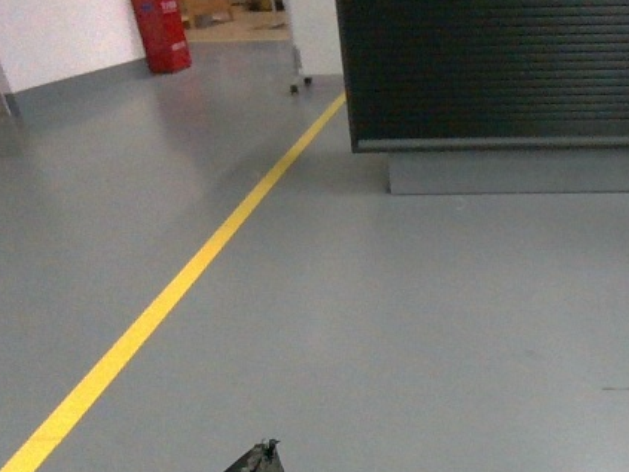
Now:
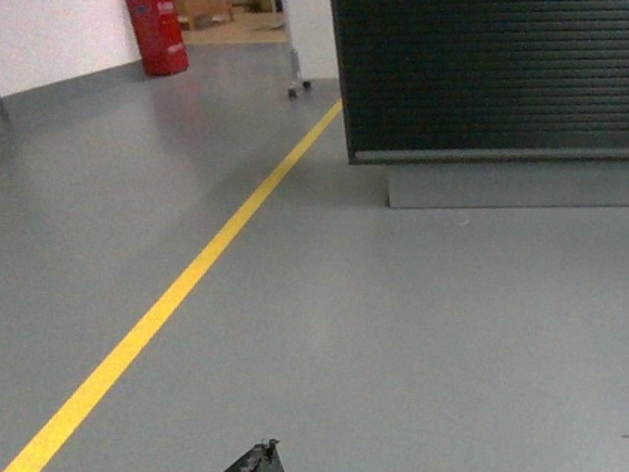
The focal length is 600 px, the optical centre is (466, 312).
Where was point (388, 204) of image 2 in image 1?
[389, 191]
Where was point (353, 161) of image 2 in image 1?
[356, 150]
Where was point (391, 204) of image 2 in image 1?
[392, 191]
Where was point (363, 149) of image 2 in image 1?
[366, 139]
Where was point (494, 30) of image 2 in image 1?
[489, 25]
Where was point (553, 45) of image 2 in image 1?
[545, 39]
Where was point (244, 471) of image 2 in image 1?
on the gripper
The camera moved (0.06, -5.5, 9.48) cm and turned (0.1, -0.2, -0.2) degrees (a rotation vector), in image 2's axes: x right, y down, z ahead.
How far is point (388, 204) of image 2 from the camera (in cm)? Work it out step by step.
In image 1: (389, 191)
Lens distortion: small
Corrected for the turn = (389, 191) rotated by (-0.1, 0.2, 0.2) degrees = (392, 192)
Disparity in y = 192 - 204 = -12 px
Pixels from centre = 192 - 312 = -120 px
Depth = (focal length * move down - pixels from centre * move ahead) / disparity = (600 * (-5.5) - (-120) * 9.48) / (-12) = (-3300 - (-1137.6)) / (-12) = -2162.4 / (-12) = 180.2 cm
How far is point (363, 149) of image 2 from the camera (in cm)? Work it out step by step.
In image 1: (366, 139)
Lens distortion: small
Corrected for the turn = (366, 139) rotated by (-0.1, 0.2, 0.2) degrees = (369, 140)
Disparity in y = 140 - 149 = -9 px, too small to triangulate
Estimated depth ≈ 160.4 cm
